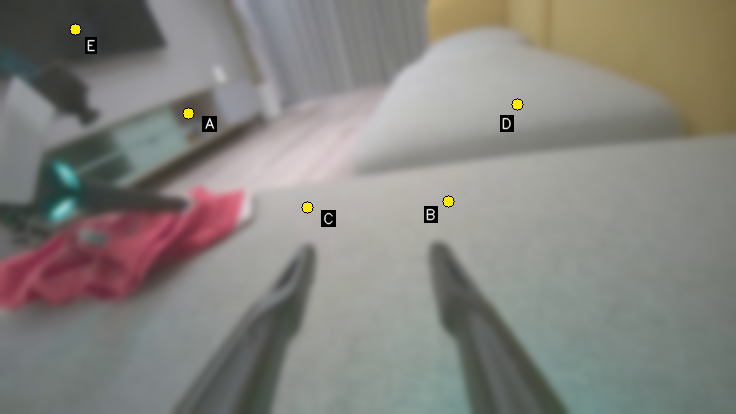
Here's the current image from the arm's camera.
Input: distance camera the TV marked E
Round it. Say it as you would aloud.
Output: One hundred sixty-three centimetres
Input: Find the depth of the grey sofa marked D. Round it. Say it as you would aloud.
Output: Forty-eight centimetres
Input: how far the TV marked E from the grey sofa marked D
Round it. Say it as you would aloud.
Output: Two hundred sixty centimetres
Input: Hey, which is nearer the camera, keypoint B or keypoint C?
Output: Keypoint B
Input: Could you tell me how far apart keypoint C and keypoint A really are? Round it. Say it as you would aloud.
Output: Two hundred eighty-two centimetres
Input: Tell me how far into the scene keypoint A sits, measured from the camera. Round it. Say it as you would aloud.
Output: Two hundred forty-five centimetres
